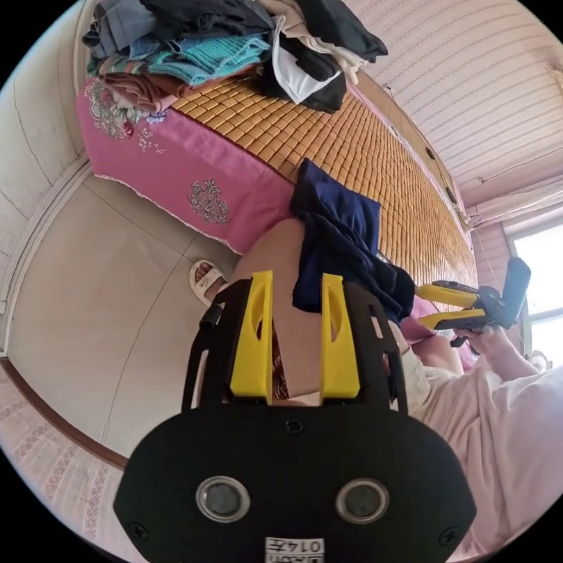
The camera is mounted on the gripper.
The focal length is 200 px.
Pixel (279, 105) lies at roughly 34 centimeters from the camera.
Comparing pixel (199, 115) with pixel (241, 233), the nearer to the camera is pixel (199, 115).
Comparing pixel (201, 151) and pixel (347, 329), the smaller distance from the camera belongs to pixel (347, 329).
